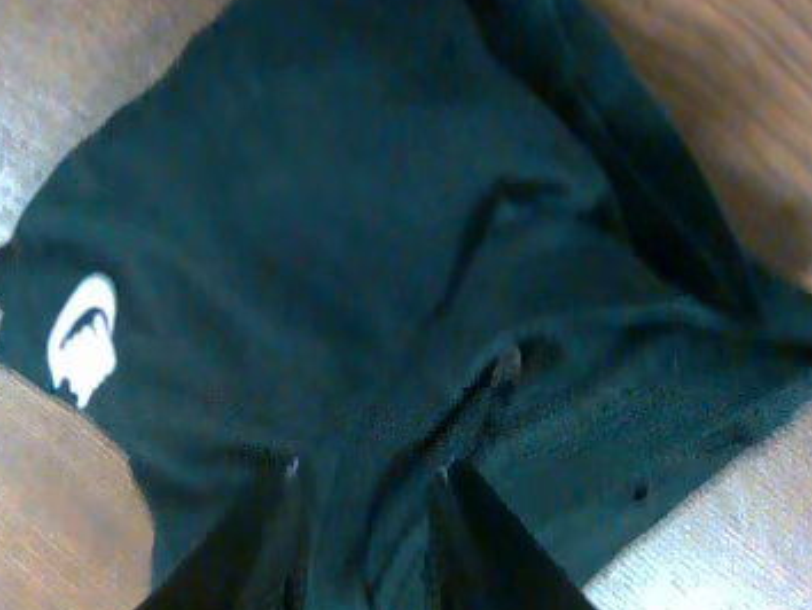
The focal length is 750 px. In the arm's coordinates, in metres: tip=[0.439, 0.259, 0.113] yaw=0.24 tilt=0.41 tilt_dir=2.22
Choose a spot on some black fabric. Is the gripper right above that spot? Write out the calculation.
Black fabric: at (388, 209)
Where the gripper would land: (426, 358)
Gap right in the image ≈ -0.008 m
Gap up in the image ≈ 0.035 m
Image right, in the arm's axes = (cos(yaw), sin(yaw)) = (cos(0.24), sin(0.24)) = (0.971, 0.238)
Image up, in the arm's axes = (-sin(yaw), cos(yaw)) = (-0.238, 0.971)
Move = gap right × image right + gap up × image up = -0.008 × (0.971, 0.238) + 0.035 × (-0.238, 0.971) = (-0.016, 0.032) m
Goal = tip + move = (0.439, 0.259) + (-0.016, 0.032) = (0.423, 0.291) m
Length of the move = √((-0.016)² + 0.032²) = 0.036 m
Lined up (within 0.02 m)? 0.036 ≥ 0.02, so no
